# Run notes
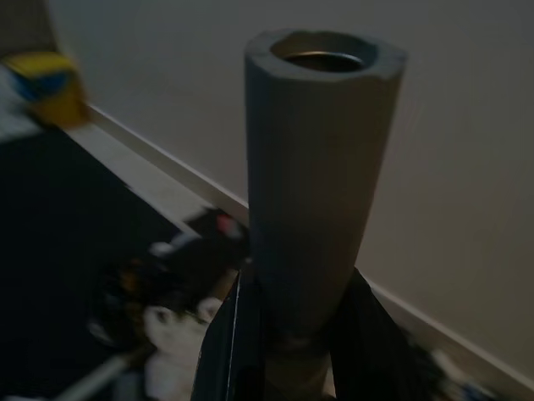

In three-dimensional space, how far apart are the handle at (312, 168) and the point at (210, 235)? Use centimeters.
97.0
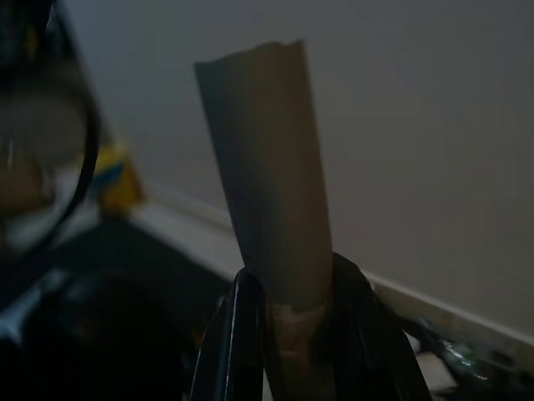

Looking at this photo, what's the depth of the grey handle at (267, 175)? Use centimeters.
6.5
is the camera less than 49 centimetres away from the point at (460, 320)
no
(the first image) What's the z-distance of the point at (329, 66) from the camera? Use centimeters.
6.9
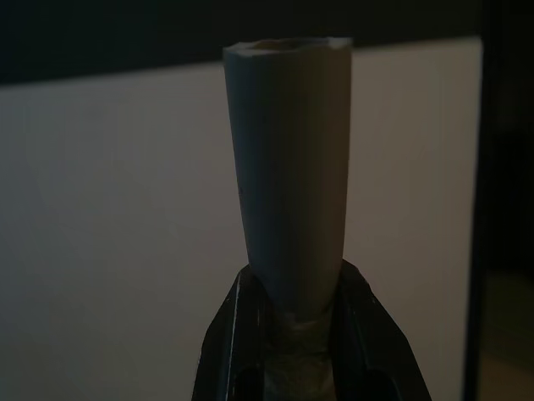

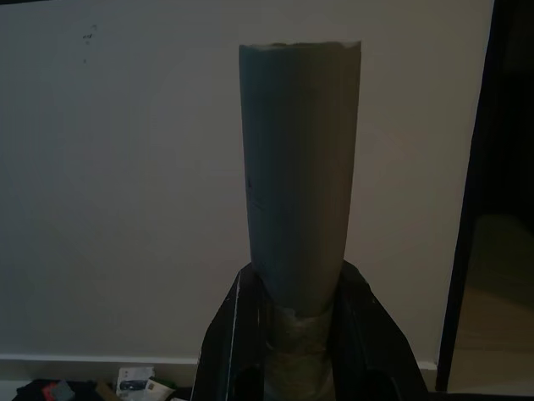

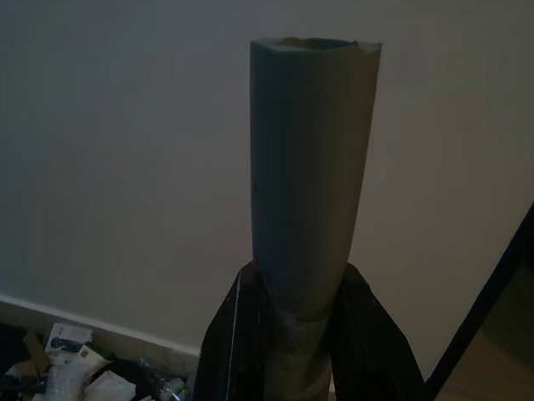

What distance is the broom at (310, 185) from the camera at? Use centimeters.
6.5
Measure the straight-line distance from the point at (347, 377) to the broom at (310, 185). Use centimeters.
4.1
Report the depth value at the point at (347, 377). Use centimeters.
7.2
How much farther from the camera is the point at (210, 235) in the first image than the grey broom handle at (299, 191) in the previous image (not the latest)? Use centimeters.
94.2
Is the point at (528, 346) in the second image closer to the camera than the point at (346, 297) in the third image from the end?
no
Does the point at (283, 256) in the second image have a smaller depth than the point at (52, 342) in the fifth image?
yes
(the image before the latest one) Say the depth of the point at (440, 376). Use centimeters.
82.5
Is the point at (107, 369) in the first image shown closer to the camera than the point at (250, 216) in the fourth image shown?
no
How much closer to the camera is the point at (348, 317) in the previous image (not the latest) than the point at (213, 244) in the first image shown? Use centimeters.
81.6
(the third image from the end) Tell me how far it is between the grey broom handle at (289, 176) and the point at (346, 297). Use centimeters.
3.3
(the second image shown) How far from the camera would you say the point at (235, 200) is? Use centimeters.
7.1
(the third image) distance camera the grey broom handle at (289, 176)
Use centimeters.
6.5
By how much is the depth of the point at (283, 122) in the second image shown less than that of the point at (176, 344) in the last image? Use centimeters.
71.0
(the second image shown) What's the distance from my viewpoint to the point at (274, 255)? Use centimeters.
7.2
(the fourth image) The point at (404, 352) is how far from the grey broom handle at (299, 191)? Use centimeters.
3.8
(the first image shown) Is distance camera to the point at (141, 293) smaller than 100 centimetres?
yes
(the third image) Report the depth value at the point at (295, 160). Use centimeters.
6.4
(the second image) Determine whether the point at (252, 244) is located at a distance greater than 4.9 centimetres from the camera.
yes
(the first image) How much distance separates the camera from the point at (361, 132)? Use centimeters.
6.0
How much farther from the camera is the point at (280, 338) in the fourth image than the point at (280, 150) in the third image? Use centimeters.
2.1
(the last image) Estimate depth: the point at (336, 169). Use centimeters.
6.5
